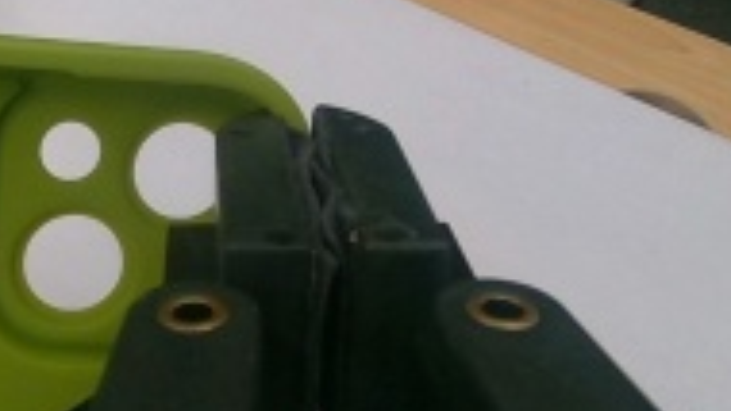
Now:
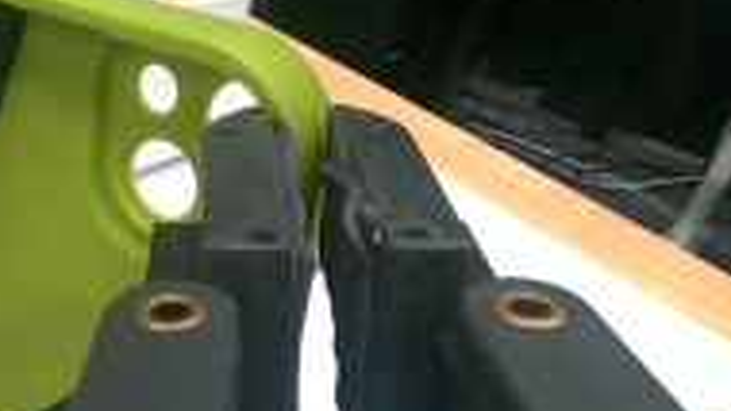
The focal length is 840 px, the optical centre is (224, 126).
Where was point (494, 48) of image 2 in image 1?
out of view
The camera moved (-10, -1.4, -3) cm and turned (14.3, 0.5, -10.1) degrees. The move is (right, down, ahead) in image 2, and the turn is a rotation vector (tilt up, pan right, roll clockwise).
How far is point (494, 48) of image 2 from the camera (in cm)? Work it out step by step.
Match in image 1: out of view, so can't triangulate
Depth by eye: about 220.9 cm
